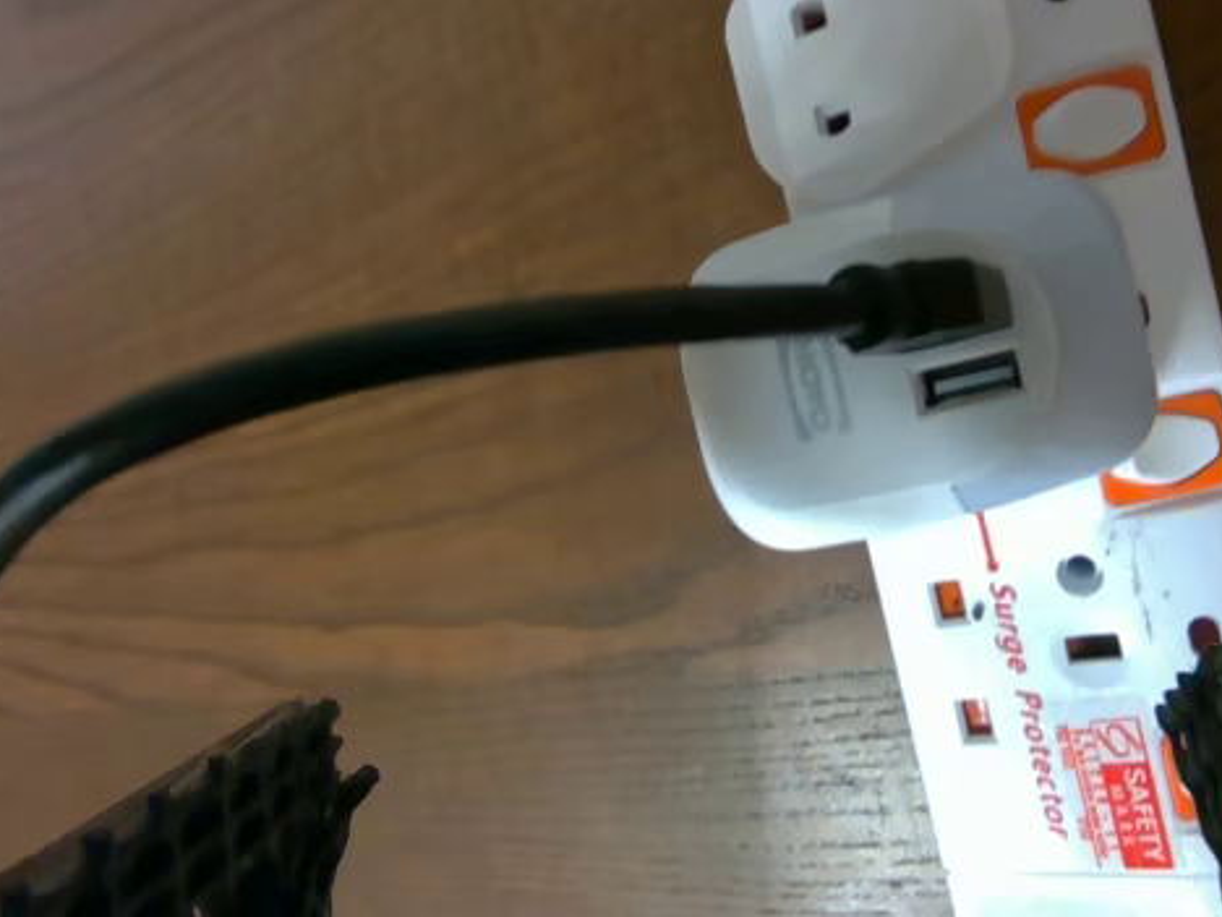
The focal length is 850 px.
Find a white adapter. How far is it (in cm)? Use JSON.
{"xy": [865, 445], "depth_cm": 12.0}
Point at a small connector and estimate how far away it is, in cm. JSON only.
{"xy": [938, 301], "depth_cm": 8.7}
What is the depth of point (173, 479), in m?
0.277
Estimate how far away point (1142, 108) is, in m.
0.134
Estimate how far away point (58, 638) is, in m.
0.315
